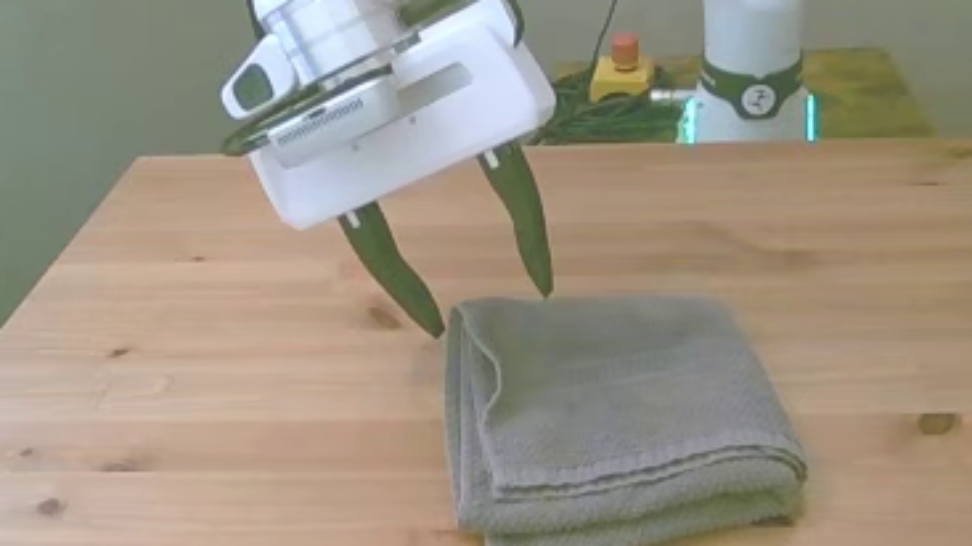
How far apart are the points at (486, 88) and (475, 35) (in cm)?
3.1
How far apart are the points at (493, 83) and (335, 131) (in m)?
0.114
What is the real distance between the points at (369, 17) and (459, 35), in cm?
5.3
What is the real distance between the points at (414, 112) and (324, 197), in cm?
9.0
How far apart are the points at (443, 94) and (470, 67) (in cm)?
2.4
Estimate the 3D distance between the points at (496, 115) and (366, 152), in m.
0.092
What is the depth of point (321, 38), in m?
0.594
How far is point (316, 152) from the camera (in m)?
0.652
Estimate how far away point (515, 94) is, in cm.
60.0
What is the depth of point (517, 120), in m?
0.606
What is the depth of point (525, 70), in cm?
60.8
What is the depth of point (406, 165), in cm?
63.7
